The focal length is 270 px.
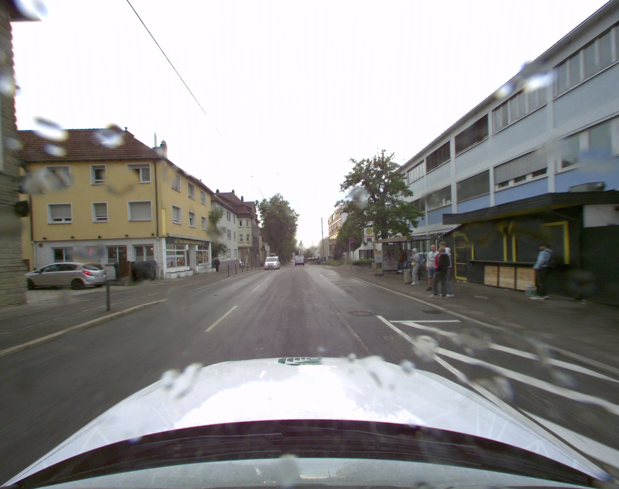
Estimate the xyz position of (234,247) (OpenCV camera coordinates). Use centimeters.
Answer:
(-1275, 46, 4491)

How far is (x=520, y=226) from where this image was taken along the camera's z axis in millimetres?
9932

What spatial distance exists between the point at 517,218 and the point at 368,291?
19.5 ft

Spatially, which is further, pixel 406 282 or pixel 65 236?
pixel 65 236

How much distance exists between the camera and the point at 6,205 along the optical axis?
8.73 meters

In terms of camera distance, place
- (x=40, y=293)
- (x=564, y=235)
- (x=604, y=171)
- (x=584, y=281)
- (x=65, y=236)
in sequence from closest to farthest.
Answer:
(x=584, y=281) < (x=564, y=235) < (x=604, y=171) < (x=40, y=293) < (x=65, y=236)

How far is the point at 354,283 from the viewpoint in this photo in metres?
15.3

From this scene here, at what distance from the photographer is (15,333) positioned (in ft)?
18.3

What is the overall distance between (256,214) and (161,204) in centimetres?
5438

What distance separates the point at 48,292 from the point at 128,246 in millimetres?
7429

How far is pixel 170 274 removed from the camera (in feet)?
66.5

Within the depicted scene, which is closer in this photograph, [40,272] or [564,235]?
[564,235]

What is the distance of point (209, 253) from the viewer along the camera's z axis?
3145cm

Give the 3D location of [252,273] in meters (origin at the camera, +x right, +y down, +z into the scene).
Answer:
(-6.02, 2.95, 27.83)

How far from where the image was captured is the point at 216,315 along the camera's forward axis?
721 cm

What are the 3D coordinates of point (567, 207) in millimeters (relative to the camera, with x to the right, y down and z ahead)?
(7436, -1045, 8313)

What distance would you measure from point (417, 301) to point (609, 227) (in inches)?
195

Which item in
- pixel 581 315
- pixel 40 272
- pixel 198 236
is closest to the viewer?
pixel 581 315

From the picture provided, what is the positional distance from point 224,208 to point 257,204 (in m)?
23.0

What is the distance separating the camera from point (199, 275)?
24528 millimetres

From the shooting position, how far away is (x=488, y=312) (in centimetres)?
703

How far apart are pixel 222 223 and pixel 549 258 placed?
116ft
